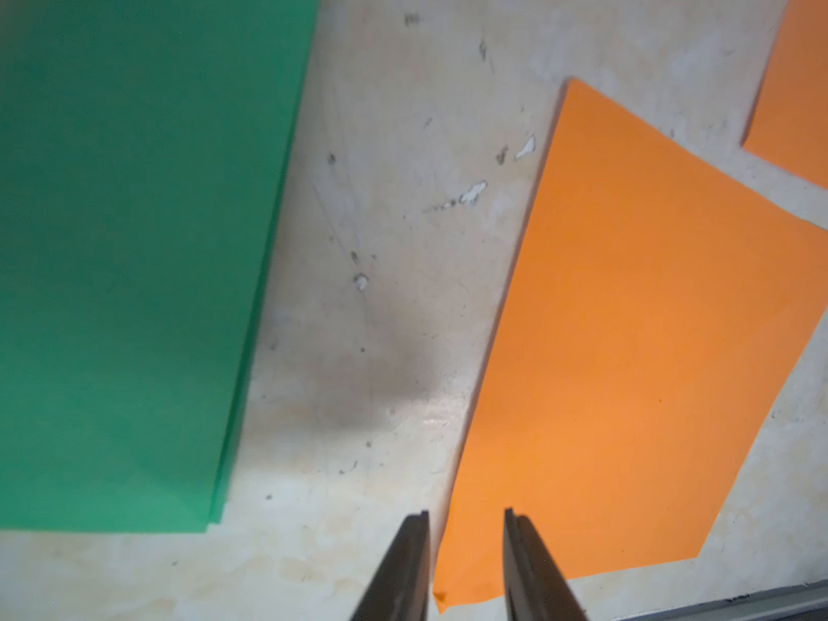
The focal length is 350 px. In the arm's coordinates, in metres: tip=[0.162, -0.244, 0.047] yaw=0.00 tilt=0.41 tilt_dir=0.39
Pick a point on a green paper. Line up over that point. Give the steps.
Green paper: pixel (122, 111)
Going straight down, the gripper lands at: (422, 449)
Offset right in the image ~ -0.062 m
Offset up in the image ~ 0.095 m
Image right, in the arm's axes = (cos(yaw), sin(yaw)) = (cos(0.00), sin(0.00)) = (1.000, 0.000)
Image up, in the arm's axes = (-sin(yaw), cos(yaw)) = (0.000, 1.000)
Move = offset right * image right + offset up * image up = -0.062 * (1.000, 0.000) + 0.095 * (0.000, 1.000) = (-0.062, 0.095) m
New position = tip + move = (0.162, -0.244) + (-0.062, 0.095) = (0.100, -0.149) m
Distance to move = sqrt((-0.062)**2 + 0.095**2) = 0.113 m
Lined up to begin with (within 0.02 m)? 0.113 >= 0.02, so no
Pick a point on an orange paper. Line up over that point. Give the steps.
Orange paper: pixel (674, 285)
Going straight down, the gripper lands at: (422, 449)
Offset right in the image ~ 0.108 m
Offset up in the image ~ 0.048 m
Image right, in the arm's axes = (cos(yaw), sin(yaw)) = (cos(0.00), sin(0.00)) = (1.000, 0.000)
Image up, in the arm's axes = (-sin(yaw), cos(yaw)) = (0.000, 1.000)
Move = offset right * image right + offset up * image up = 0.108 * (1.000, 0.000) + 0.048 * (0.000, 1.000) = (0.108, 0.048) m
New position = tip + move = (0.162, -0.244) + (0.108, 0.048) = (0.270, -0.196) m
Distance to move = sqrt(0.108**2 + 0.048**2) = 0.118 m
Lined up to begin with (within 0.02 m)? 0.118 >= 0.02, so no
